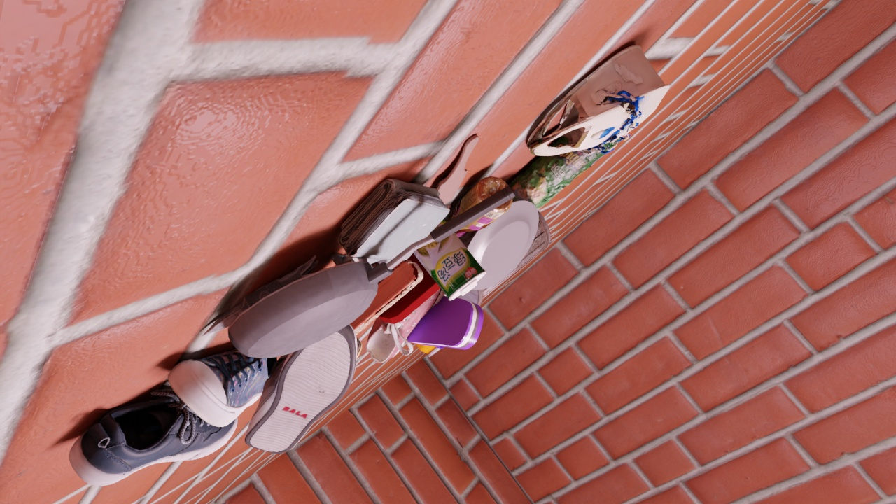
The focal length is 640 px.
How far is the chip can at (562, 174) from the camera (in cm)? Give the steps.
Edges: (536, 206), (627, 134)
Real size across the line of sight ≈ 19.8 cm
Apparent size = √((627 - 536)² + (206 - 134)²) = 116 px
Distance = focal length · real size / apparent size = 640 · 19.8 / 116 = 109.2 cm
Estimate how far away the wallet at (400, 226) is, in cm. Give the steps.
Edges: (355, 258), (426, 186)
Real size across the line of sight ≈ 11.7 cm
Apparent size = √((426 - 355)² + (258 - 186)²) = 101 px
Distance = focal length · real size / apparent size = 640 · 11.7 / 101 = 74.1 cm
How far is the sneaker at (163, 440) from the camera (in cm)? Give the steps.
Edges: (73, 470), (237, 421)
Real size across the line of sight ≈ 20.8 cm
Apparent size = √((237 - 73)² + (470 - 421)²) = 171 px
Distance = focal length · real size / apparent size = 640 · 20.8 / 171 = 77.8 cm
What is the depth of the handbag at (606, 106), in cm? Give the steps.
Edges: (533, 154), (651, 64)
Real size across the line of sight ≈ 21.5 cm
Apparent size = √((651 - 533)² + (154 - 64)²) = 148 px
Distance = focal length · real size / apparent size = 640 · 21.5 / 148 = 93.0 cm
